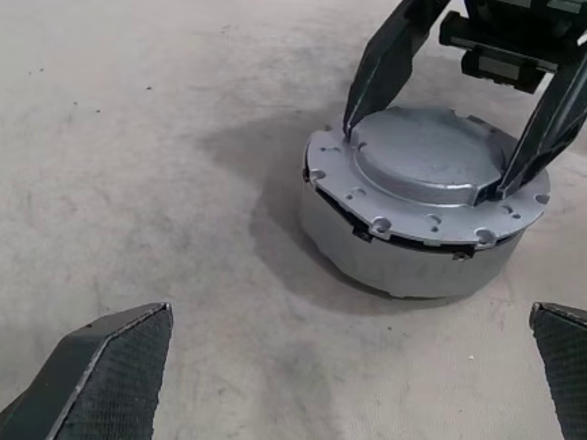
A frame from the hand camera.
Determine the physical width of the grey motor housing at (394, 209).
Approximately 3.6 in
